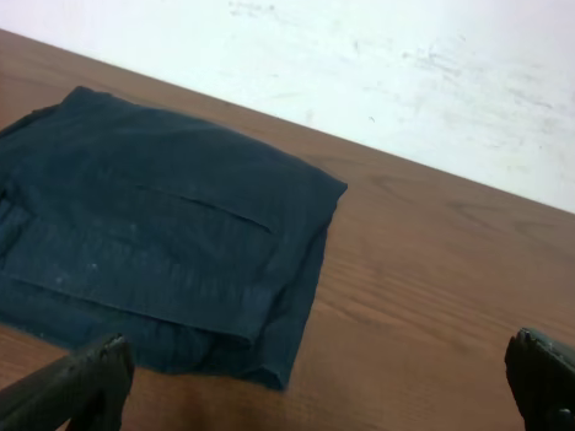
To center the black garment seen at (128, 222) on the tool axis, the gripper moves 0.13 m to the left and 0.05 m down.
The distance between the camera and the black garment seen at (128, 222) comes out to 0.27 m.
